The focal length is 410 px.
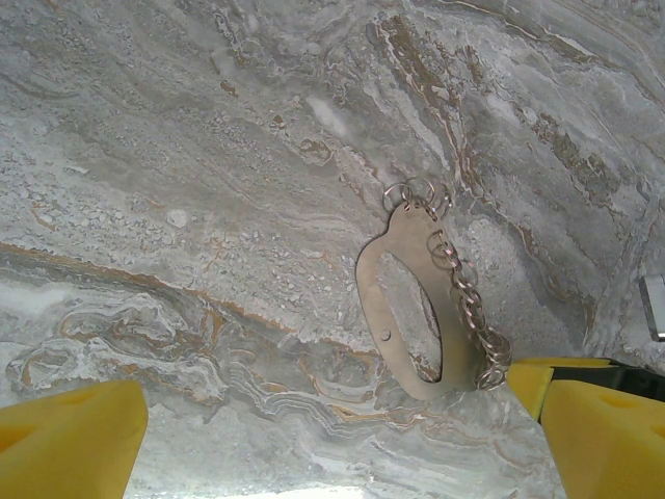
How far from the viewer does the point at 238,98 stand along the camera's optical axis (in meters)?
0.242

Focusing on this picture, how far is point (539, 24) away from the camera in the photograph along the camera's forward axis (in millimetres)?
350

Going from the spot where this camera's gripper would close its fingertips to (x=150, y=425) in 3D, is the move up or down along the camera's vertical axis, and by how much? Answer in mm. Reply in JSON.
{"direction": "down", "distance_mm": 60}

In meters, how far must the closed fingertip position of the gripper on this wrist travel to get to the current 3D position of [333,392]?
0.179

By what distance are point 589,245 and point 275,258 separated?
29.3cm

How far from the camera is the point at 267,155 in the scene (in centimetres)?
24.9

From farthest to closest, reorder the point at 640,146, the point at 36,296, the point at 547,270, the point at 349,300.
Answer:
the point at 640,146
the point at 547,270
the point at 349,300
the point at 36,296

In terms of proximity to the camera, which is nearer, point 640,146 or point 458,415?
point 458,415

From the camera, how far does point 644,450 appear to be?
64 mm

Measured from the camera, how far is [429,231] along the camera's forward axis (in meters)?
0.297

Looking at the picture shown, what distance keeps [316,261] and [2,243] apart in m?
0.162

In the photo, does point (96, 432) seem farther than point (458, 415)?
No

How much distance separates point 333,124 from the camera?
0.876ft

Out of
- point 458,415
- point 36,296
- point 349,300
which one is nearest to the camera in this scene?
point 36,296

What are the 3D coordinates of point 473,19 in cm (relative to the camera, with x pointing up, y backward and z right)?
(18.3, -31.9, 10.7)

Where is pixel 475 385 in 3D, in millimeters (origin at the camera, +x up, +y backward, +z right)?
(-103, -310, 105)

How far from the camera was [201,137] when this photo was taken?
0.233 m

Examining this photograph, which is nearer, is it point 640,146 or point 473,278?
point 473,278

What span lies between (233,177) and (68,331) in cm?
11.8

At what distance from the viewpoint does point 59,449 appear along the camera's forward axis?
68 mm

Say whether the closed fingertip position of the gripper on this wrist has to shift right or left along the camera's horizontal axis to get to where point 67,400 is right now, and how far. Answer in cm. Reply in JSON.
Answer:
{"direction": "left", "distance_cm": 5.5}

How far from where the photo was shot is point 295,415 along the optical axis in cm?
25.2

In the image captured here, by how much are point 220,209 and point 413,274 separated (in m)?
0.139

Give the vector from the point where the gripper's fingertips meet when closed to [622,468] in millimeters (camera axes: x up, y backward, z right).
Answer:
(-2, 24, 48)

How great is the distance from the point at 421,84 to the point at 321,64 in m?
0.079

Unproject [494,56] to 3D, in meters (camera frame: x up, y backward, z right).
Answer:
(0.157, -0.327, 0.127)

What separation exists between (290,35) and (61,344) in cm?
22.0
